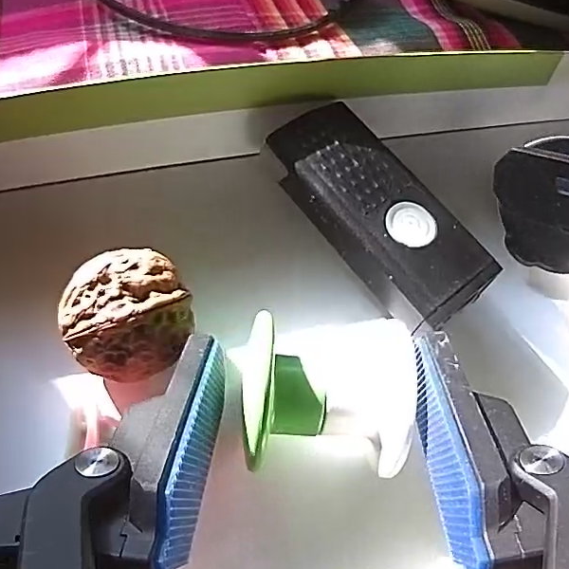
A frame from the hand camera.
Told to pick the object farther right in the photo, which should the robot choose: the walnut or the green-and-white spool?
The green-and-white spool
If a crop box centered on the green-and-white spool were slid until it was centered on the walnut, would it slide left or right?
Left
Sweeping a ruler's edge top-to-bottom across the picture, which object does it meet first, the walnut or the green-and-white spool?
The walnut
